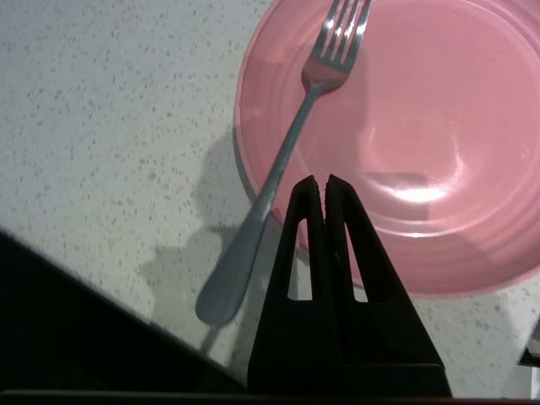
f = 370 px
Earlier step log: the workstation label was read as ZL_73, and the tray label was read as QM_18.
Prompt: What depth would a depth sensor at the camera report for pixel x=432, y=278?
Response: About 17.1 centimetres

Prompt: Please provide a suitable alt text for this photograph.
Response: A metal fork rests partly on a pink plate on a speckled surface, with a black gripper in front.

Prompt: Where along the depth axis is pixel x=466, y=273, counting from the camera?
Response: About 16.9 centimetres

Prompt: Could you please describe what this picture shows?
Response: The picture shows a black gripper above a speckled light surface, on which a pink plate sits with a metal fork lying across its edge.

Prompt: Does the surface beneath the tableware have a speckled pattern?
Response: Yes, it does.

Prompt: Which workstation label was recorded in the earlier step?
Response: The recorded workstation label was ZL_73.

